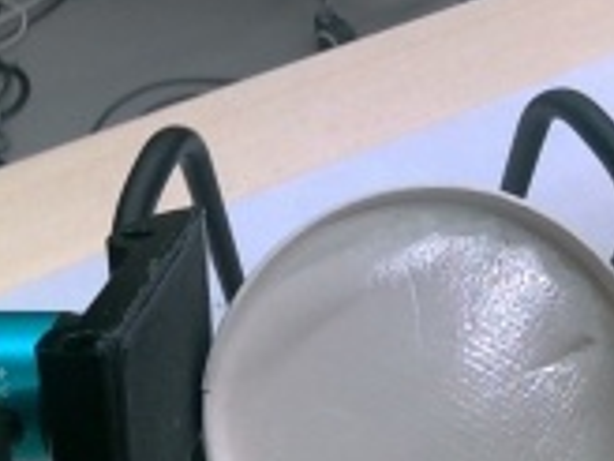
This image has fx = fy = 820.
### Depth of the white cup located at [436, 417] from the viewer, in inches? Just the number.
3.6

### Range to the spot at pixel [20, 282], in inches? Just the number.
12.2

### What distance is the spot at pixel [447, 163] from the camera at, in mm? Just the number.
313

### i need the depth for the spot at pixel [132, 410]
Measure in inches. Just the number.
3.1

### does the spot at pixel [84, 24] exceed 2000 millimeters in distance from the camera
no

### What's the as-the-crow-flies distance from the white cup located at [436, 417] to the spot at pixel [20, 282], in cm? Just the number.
24.8

